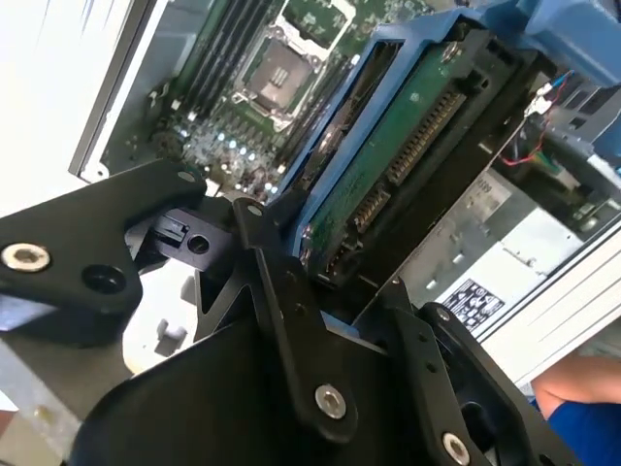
The scene depth at the spot at pixel (199, 16) is 15.1 inches.
Comparing how far the spot at pixel (137, 353) and the spot at pixel (266, 258) are from the camera, the farther is the spot at pixel (137, 353).
The spot at pixel (37, 162) appears at a camera distance of 20.0 inches.
The distance from the camera to the spot at pixel (473, 369) is 4.1 inches.
The distance from the camera to the spot at pixel (486, 81) is 3.7 inches.
